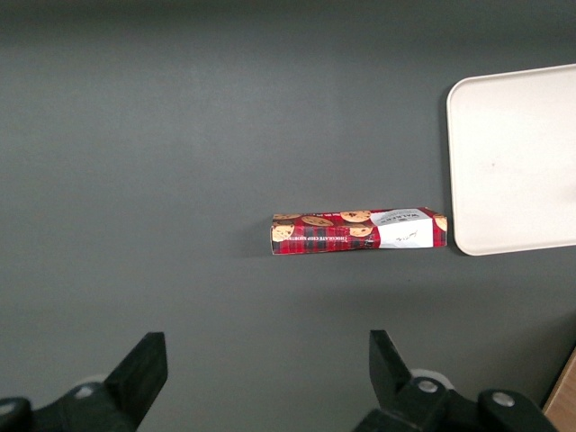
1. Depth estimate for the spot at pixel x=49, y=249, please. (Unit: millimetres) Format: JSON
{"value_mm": 561}
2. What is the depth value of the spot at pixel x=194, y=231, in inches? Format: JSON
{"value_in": 21.7}
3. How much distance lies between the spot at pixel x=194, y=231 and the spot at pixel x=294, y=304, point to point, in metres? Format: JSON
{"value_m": 0.198}
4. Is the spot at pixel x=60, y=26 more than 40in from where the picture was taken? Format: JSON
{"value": false}
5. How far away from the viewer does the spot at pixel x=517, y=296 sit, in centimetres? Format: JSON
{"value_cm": 55.2}
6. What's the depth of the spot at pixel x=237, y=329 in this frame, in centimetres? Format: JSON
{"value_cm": 57.1}
